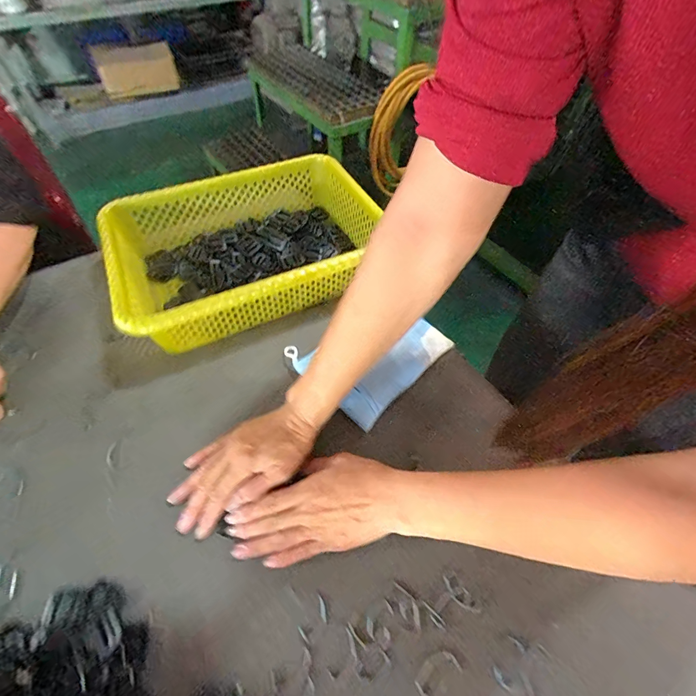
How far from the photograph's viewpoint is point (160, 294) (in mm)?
507

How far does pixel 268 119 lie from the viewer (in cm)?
162.8

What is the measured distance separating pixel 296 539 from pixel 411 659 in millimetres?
129

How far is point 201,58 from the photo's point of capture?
2125 mm

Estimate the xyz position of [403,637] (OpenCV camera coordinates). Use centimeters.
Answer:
(4.6, 24.0, 29.9)

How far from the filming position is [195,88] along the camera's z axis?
6.853 feet

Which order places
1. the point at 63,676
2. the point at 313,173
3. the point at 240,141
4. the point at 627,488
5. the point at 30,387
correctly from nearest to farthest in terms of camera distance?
1. the point at 627,488
2. the point at 63,676
3. the point at 30,387
4. the point at 313,173
5. the point at 240,141

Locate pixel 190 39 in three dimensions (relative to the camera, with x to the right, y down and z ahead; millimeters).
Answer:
(-889, -1735, 2035)

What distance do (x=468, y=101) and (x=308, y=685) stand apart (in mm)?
437

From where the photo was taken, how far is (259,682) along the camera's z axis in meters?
0.28

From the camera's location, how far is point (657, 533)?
189mm

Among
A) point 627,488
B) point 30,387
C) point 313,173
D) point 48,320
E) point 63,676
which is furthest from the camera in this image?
point 313,173

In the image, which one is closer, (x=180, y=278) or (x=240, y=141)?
(x=180, y=278)

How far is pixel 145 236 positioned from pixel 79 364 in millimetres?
207

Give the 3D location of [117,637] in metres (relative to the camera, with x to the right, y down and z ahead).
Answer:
(-0.184, 0.231, 0.288)

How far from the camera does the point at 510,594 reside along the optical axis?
0.31m

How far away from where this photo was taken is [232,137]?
64.05 inches

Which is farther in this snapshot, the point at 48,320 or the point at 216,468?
the point at 48,320

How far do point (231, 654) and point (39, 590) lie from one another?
7.04 inches

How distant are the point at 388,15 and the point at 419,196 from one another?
1878mm

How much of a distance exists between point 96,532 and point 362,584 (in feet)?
0.85

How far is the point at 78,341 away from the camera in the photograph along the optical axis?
1.602 ft
